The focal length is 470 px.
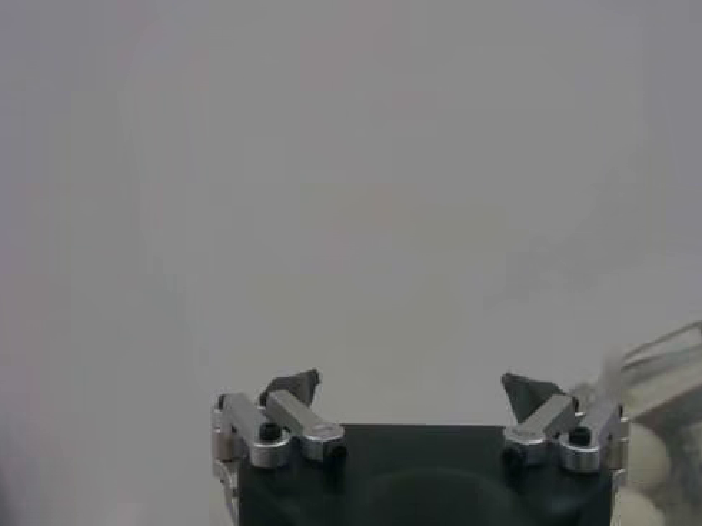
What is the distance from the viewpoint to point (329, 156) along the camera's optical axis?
697 mm

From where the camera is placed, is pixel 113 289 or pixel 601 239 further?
pixel 113 289

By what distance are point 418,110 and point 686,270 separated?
0.454m

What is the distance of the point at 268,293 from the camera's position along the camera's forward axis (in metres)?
0.703

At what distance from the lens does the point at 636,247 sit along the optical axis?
64.4 cm

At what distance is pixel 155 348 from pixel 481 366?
478 mm

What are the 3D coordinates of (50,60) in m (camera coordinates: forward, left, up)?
(0.707, 0.425, 0.288)

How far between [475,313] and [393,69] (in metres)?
0.375

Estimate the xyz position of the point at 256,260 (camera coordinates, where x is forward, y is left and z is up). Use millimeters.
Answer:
(706, 136, 3)

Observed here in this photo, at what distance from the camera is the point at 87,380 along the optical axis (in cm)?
71.9

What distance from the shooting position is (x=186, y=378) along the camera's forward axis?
2.331 feet

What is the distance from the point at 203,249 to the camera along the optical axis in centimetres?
71.4

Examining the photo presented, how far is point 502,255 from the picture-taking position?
2.193ft

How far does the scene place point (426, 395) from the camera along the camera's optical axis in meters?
0.675

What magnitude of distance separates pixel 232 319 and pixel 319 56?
1.329 feet

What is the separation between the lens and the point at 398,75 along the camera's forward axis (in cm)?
68.3

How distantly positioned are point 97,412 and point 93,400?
0.018 m

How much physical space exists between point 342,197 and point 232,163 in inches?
6.71

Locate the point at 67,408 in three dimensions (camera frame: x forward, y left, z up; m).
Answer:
(0.721, 0.411, -0.212)
